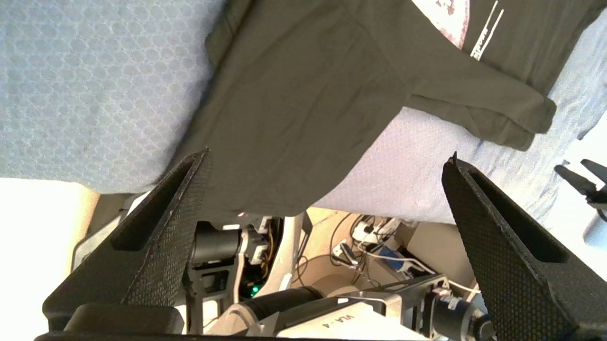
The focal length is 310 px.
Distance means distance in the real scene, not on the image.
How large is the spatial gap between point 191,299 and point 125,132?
24.85 inches

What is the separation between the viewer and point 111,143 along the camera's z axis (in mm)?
203

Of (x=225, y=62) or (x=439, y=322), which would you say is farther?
(x=439, y=322)

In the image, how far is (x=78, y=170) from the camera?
0.207 metres

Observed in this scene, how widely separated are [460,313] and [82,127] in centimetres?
66.1

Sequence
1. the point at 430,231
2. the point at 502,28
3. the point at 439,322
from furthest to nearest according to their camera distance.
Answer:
the point at 430,231 > the point at 439,322 > the point at 502,28

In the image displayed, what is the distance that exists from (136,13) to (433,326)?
2.259 feet

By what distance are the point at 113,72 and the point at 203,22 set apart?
60 millimetres

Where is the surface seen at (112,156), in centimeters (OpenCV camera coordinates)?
(-12.8, -1.3, 20.9)

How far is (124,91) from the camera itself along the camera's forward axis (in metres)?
0.187

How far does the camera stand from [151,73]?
0.187 meters

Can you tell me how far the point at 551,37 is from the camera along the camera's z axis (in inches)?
17.58

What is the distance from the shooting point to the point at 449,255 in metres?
1.318

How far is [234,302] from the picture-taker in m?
0.770

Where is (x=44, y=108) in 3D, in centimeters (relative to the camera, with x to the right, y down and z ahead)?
(-14.7, -3.9, 17.6)

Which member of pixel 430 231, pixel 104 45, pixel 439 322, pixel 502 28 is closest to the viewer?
pixel 104 45

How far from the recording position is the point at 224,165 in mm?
249

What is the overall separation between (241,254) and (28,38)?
681 millimetres

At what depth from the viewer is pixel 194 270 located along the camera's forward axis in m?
0.718

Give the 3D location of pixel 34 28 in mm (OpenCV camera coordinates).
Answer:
(-133, -74, 154)

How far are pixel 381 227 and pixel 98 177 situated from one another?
1.381 metres

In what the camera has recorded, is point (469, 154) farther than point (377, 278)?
No
